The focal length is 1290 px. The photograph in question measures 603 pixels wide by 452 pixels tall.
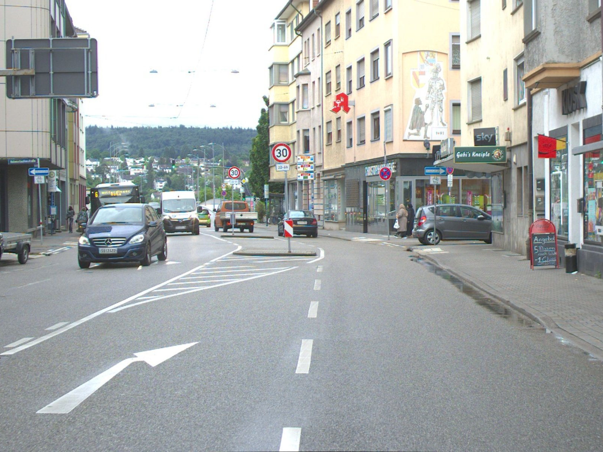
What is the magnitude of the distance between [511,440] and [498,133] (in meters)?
30.8

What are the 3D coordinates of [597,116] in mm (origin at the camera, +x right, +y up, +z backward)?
(6096, 2237, -26459)

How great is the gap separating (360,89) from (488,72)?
3203 cm

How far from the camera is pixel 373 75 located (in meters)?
70.4

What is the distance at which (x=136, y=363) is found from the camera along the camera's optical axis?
12.4 metres

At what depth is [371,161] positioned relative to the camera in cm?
6908

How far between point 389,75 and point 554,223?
38.2 metres

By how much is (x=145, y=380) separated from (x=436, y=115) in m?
49.6

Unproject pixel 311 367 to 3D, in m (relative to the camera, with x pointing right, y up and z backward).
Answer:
(0.10, -1.32, -12.06)

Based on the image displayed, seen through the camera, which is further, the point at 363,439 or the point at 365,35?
the point at 365,35

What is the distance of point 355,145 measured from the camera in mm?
75722

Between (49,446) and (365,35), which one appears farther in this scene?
(365,35)

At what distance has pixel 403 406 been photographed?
9912 mm

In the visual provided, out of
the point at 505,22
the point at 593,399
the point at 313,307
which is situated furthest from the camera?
the point at 505,22

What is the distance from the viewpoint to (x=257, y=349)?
45.6ft

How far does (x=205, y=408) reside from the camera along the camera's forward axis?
9.81 m

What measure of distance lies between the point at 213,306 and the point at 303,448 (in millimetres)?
11136

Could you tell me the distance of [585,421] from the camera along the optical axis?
9.40m

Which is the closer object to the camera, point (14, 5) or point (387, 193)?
point (14, 5)

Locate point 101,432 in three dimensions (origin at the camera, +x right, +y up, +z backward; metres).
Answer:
(-1.34, -1.38, -8.69)

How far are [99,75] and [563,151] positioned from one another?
1634cm

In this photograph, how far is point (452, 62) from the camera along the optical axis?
60.0 metres

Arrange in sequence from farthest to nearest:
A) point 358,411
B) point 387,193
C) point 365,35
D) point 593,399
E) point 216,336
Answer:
point 365,35, point 387,193, point 216,336, point 593,399, point 358,411
